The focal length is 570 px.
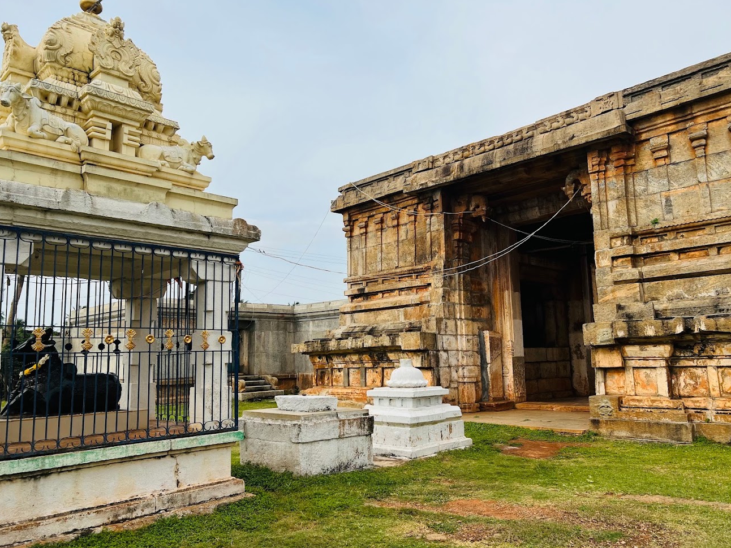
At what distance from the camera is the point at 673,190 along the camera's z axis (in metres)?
10.1

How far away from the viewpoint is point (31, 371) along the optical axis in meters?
5.56

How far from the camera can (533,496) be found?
5.54 meters

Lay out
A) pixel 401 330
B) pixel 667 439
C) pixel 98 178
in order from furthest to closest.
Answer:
pixel 401 330 → pixel 667 439 → pixel 98 178

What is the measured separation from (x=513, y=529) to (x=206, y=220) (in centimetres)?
385

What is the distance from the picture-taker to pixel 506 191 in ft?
45.4

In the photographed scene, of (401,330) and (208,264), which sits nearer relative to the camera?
(208,264)

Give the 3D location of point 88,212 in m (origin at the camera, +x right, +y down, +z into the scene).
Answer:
(-2.31, -0.51, 4.75)

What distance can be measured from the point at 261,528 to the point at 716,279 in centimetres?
839

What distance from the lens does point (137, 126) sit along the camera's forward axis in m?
5.89

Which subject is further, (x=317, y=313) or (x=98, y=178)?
(x=317, y=313)

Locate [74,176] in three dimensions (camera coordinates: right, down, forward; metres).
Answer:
(-2.55, -0.86, 4.99)

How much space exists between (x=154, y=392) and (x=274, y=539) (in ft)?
9.91

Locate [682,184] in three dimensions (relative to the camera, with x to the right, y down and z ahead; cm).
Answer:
(558, -158, 1005)

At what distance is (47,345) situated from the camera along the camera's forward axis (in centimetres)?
512

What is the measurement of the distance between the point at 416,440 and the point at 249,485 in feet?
9.18

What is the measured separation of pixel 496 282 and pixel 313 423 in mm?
9572

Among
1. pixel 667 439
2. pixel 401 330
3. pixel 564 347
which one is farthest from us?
pixel 564 347

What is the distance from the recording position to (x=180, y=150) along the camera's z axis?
5957mm

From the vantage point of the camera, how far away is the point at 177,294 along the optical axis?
583cm

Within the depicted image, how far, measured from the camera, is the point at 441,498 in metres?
5.52

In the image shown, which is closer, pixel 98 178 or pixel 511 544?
pixel 511 544

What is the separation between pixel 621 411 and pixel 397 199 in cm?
772
